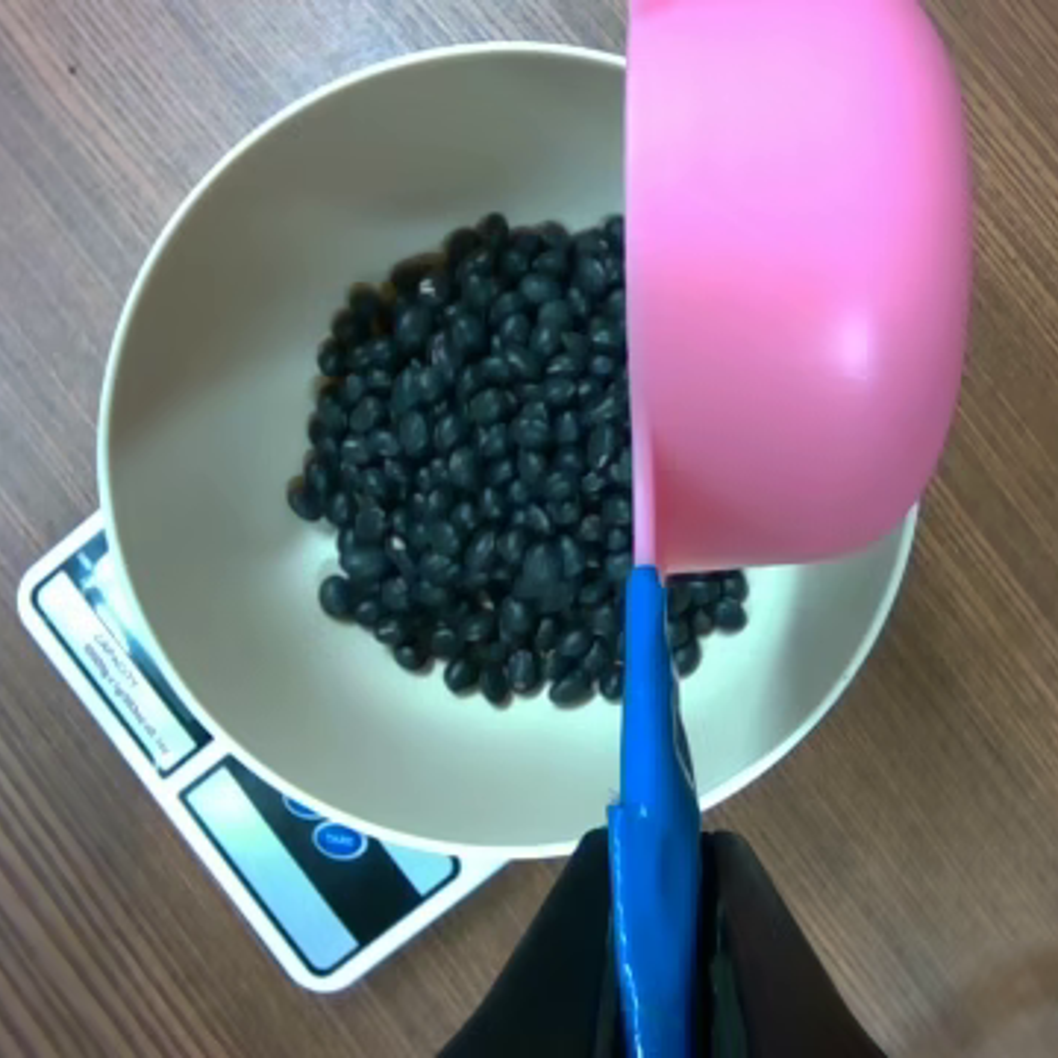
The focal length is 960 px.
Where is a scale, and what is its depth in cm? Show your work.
Pixel: (336, 894)
Endpoints: (19, 594), (416, 935)
Size in the image = √((416 - 19)² + (935 - 594)²) = 523 px
Real size ≈ 15.2 cm
Depth = focal length · real size / size in the image = 960 · 15.2 / 523 = 27.9 cm
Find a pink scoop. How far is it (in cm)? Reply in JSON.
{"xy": [800, 171], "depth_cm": 10.4}
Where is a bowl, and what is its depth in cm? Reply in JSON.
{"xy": [459, 133], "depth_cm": 22.2}
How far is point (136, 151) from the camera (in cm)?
30.0
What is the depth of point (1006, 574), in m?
0.298
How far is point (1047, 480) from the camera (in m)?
0.300
